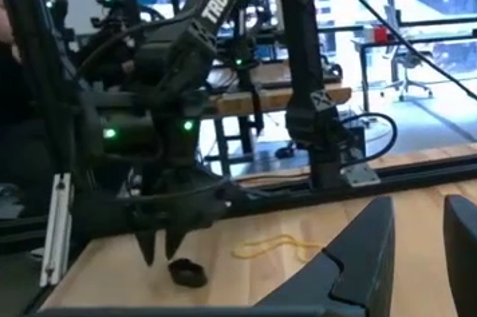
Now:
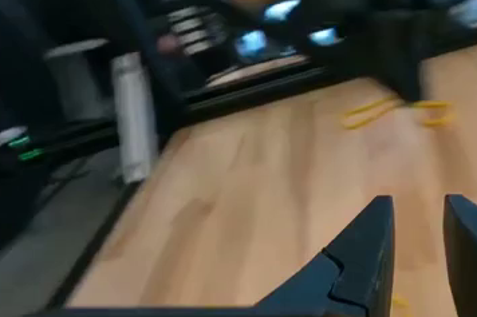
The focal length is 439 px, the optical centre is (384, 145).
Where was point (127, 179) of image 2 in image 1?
[42, 283]
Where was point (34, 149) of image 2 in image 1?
out of view
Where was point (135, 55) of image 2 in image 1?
[68, 175]
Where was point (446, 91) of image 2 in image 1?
[323, 235]
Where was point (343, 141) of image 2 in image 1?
[237, 267]
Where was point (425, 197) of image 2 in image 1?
out of view
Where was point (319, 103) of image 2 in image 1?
[223, 232]
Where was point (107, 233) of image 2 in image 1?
out of view
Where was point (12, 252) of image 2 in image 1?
out of view
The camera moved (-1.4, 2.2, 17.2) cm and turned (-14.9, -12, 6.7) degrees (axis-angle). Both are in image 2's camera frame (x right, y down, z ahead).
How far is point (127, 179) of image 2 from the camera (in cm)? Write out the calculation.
Same point in image 1: (42, 283)
Lens distortion: too large to triangulate
Depth ~ 46.4 cm
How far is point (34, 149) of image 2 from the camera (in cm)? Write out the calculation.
Same point in image 1: out of view, so can't triangulate
Depth ~ 57.0 cm
